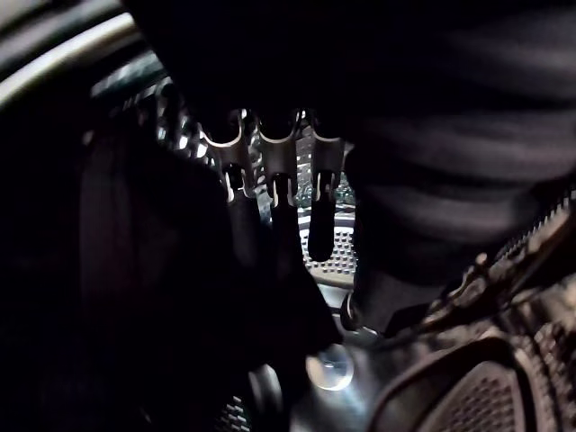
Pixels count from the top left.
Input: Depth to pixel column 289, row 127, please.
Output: Pixel column 289, row 127 sits about 7.7 cm away.
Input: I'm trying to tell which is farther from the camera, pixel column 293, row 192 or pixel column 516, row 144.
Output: It would be pixel column 293, row 192.
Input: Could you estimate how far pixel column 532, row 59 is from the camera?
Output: Pixel column 532, row 59 sits about 3.2 cm away.
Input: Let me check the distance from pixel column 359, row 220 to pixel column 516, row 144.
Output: approx 3.5 cm
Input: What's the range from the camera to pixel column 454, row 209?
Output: Approximately 5.5 cm.
